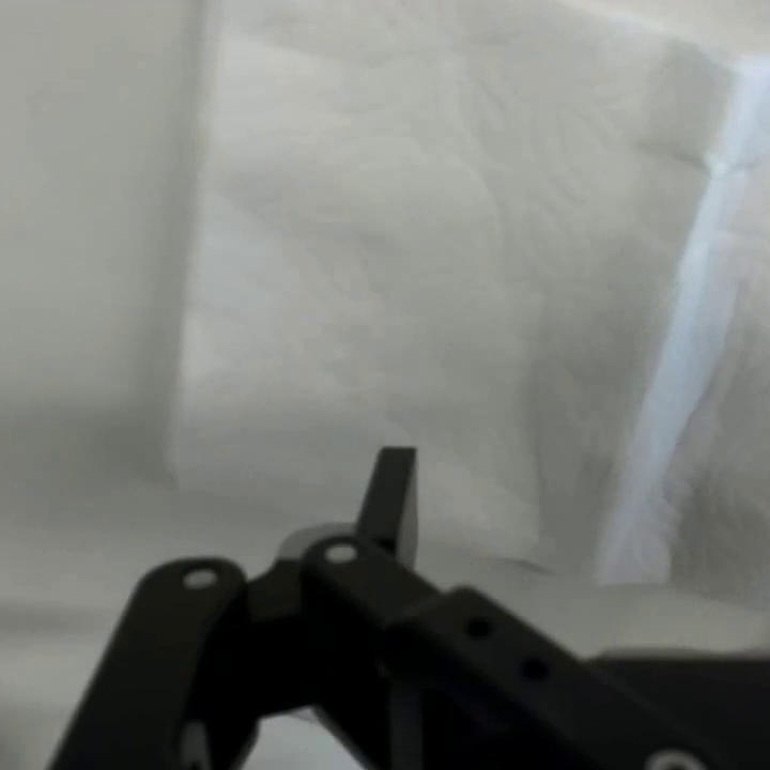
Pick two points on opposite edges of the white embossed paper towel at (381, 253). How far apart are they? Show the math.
True span ~ 14.2 cm
Opposite edges: (201, 222), (697, 308)
Span in pixels = sqrt((697 - 201)**2 + (308 - 222)**2) = 503 px
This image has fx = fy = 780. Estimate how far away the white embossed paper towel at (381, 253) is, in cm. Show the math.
Depth = focal length * true span / span in pixels = 780 * 14.2 / 503 = 22.0 cm
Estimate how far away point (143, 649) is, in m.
0.093
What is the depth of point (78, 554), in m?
0.284
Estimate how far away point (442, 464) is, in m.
0.266
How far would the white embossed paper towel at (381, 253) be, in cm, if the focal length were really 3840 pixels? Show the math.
Depth = focal length * true span / span in pixels = 3840 * 14.2 / 503 = 108.4 cm
